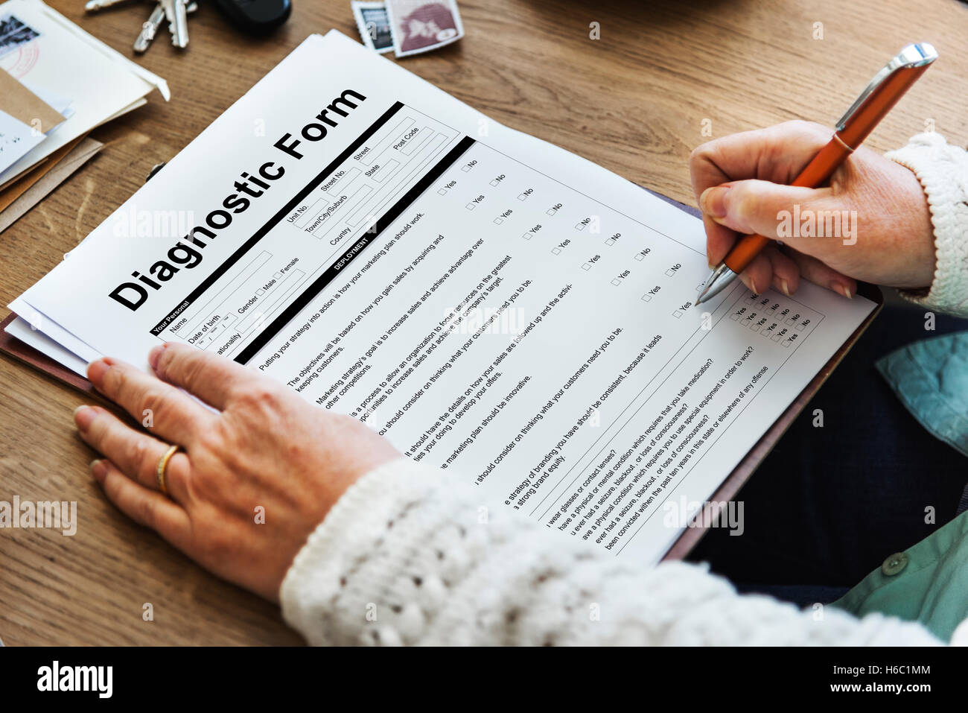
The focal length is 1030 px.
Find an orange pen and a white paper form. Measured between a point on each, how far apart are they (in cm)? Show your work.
Orange pen: pixel (835, 149), depth ~ 40.8 cm
White paper form: pixel (456, 299), depth ~ 41.9 cm
Offset in the image plane ~ 16.2 cm
Depth offset = 41.9 - 40.8 = 1.1 cm
Straight-line distance = sqrt(offset in the image plane**2 + depth offset**2) = sqrt(16.2**2 + 1.1**2) = 16.2 cm
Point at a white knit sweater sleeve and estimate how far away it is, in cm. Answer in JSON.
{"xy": [517, 583], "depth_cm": 33.1}
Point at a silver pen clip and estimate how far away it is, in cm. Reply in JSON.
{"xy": [889, 68], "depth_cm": 37.5}
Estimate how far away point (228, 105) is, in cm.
47.3
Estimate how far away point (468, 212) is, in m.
0.441
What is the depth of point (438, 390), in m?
0.401
